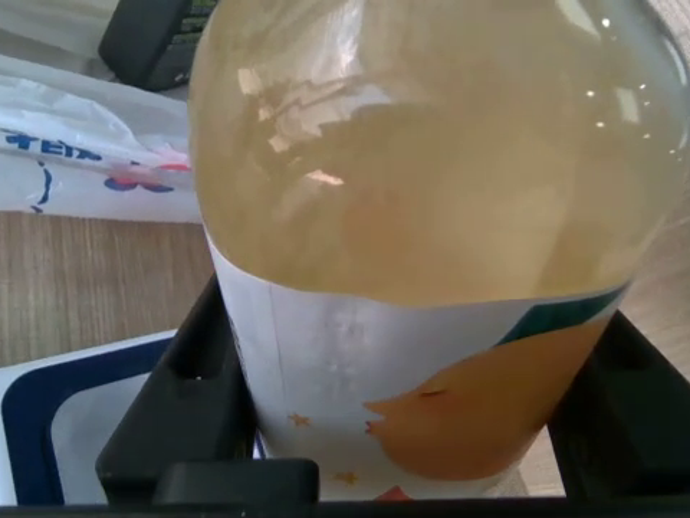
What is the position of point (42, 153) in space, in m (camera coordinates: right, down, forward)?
(-0.131, -0.046, 0.201)

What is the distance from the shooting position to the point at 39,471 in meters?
0.173

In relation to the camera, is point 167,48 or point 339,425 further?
point 167,48

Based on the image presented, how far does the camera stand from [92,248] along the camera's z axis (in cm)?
23.9

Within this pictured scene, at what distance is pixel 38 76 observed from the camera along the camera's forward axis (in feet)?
0.648

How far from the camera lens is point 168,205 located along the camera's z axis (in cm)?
24.9

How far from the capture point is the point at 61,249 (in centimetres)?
22.9

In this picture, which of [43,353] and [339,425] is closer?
[339,425]

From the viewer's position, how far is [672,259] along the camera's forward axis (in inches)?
12.93

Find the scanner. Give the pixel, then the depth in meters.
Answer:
(17, 432), 0.174 meters

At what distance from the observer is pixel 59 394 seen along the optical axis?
0.621ft

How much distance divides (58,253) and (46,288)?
18 mm

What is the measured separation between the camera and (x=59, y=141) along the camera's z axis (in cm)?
19.7

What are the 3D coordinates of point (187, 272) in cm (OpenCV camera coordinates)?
(-8.9, 0.8, 26.7)

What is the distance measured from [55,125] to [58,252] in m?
0.067

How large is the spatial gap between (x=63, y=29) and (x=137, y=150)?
12.6 centimetres

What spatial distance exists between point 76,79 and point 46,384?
0.441ft

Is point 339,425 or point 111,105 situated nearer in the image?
point 339,425

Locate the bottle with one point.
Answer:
(434, 216)
